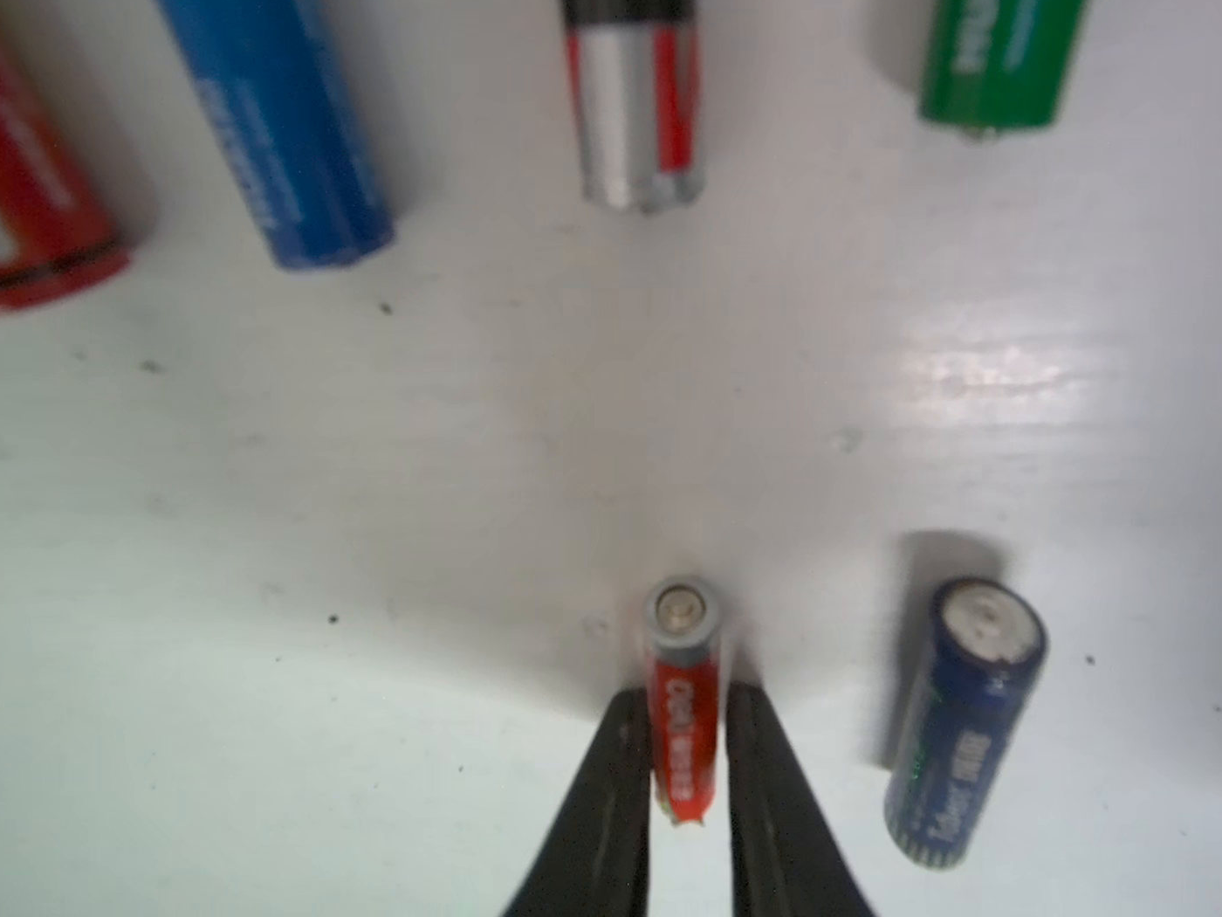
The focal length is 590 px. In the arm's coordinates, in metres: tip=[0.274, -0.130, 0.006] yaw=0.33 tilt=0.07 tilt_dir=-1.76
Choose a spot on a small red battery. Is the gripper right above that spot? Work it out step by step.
Small red battery: pixel (682, 609)
Spot straight below the gripper: (697, 718)
Offset right in the image ≈ -0.002 m
Offset up in the image ≈ 0.028 m
Image right, in the arm's axes = (cos(yaw), sin(yaw)) = (cos(0.33), sin(0.33)) = (0.946, 0.324)
Image up, in the arm's axes = (-sin(yaw), cos(yaw)) = (-0.324, 0.946)
Move = offset right × image right + offset up × image up = -0.002 × (0.946, 0.324) + 0.028 × (-0.324, 0.946) = (-0.011, 0.026) m
Goal = tip + move = (0.274, -0.130) + (-0.011, 0.026) = (0.263, -0.104) m
Distance to move = √((-0.011)² + 0.026²) = 0.028 m
Lined up (within 0.02 m)? 0.028 ≥ 0.02, so no
